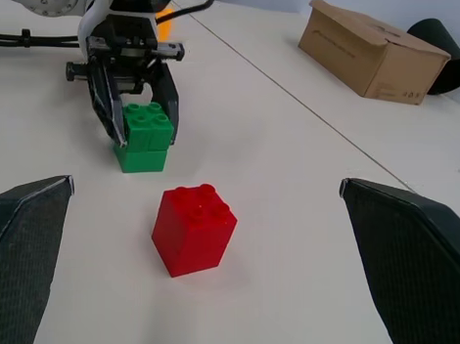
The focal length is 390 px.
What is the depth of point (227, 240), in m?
0.213
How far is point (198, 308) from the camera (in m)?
0.201
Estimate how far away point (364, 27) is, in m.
0.565
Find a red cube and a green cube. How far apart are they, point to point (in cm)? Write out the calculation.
Red cube: at (194, 226), depth ≈ 19.6 cm
Green cube: at (148, 125), depth ≈ 26.7 cm
Difference in the image plane ≈ 6.5 cm
Depth difference = 26.7 - 19.6 = 7.1 cm
Total distance = sqrt(difference in the image plane^2 + depth difference^2) = sqrt(6.5^2 + 7.1^2) = 9.6 cm
